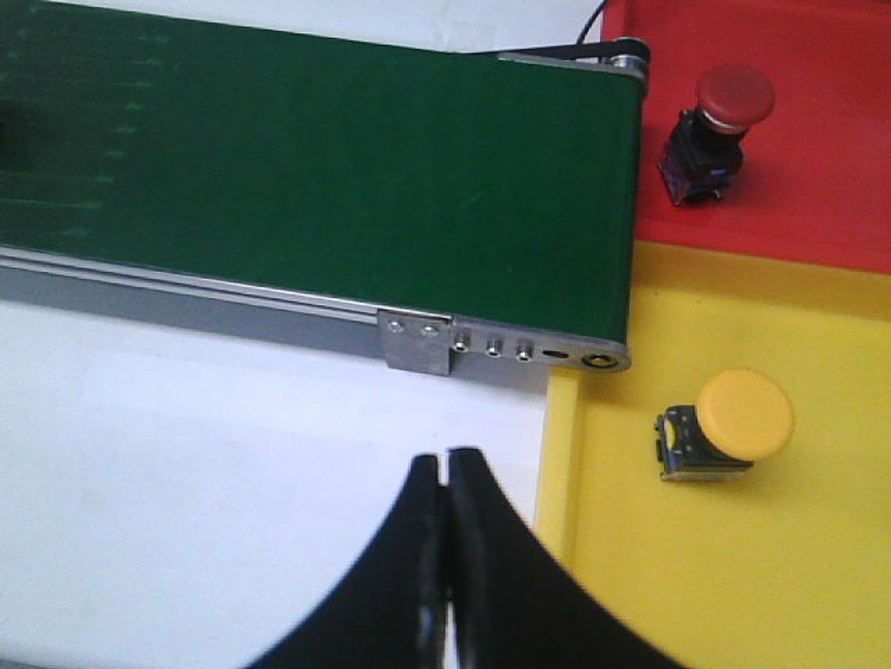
### Annotating this image, I draw a line starting at the gripper and ending at the yellow-capped button at 744,411. Does it head right or left?
A: left
B: right
B

### Which side of the image centre has room free of the yellow-capped button at 744,411, right or left?
A: left
B: right
A

